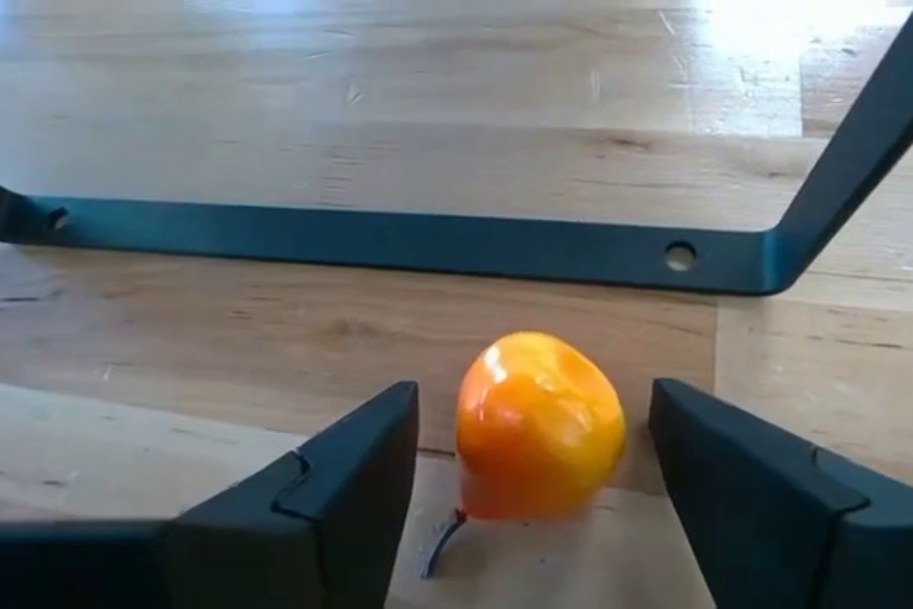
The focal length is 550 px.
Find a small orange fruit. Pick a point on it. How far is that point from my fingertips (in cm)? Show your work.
Where the fingertips would meet: at (546, 399), depth: about 10.9 cm
Small orange fruit: at (540, 425), depth: about 9.2 cm
Forward = object depth - fingertip depth = 9.2 - 10.9 = -1.7 cm
Right of the fingertips: about -0.3 cm
Down from the fingertips: about 0.2 cm
Total distance = sqrt(forward^2 + right^2 + down^2) = sqrt((-1.7)^2 + (-0.3)^2 + 0.2^2) = 1.7 cm
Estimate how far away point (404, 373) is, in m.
0.125
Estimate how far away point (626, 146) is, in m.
0.139
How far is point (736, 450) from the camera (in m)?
0.076
